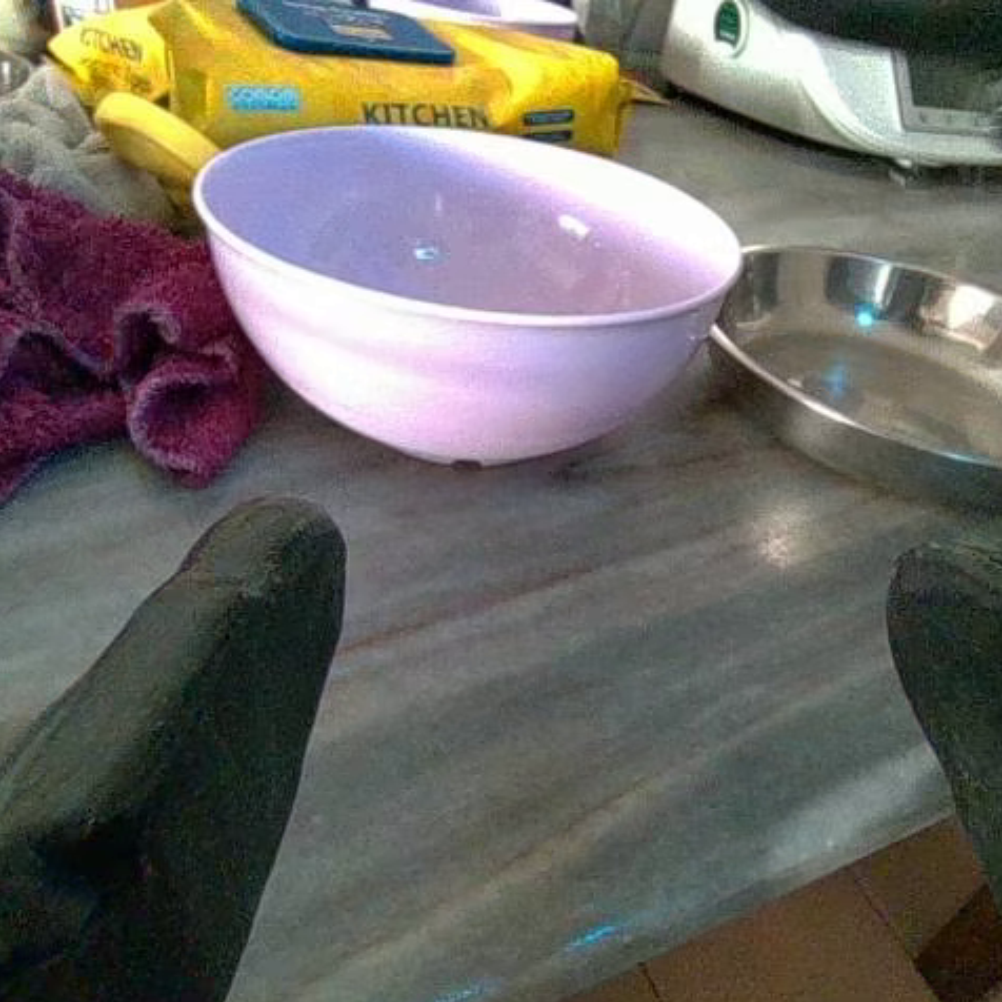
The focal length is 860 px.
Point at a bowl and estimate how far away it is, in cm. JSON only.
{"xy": [567, 278], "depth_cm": 28.3}
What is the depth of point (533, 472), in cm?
24.5
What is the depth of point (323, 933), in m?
0.13
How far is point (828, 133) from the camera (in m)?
0.60
